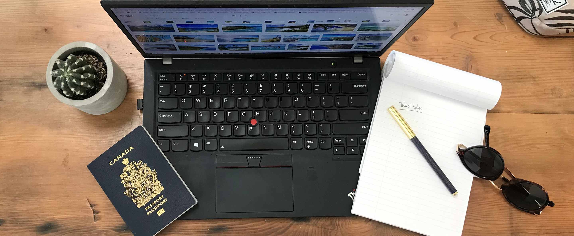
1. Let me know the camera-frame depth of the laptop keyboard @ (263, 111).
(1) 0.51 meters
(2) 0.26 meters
1
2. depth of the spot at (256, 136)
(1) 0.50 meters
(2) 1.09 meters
1
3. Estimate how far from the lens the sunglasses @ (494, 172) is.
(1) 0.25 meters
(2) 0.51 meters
2
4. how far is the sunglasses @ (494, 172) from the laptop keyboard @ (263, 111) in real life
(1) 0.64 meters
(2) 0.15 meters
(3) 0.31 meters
3
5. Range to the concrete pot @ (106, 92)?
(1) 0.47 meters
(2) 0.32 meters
1
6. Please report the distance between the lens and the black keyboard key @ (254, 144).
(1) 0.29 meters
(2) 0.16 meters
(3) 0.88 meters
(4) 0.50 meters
4
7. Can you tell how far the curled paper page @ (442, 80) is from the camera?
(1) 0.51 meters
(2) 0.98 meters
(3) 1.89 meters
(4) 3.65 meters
1
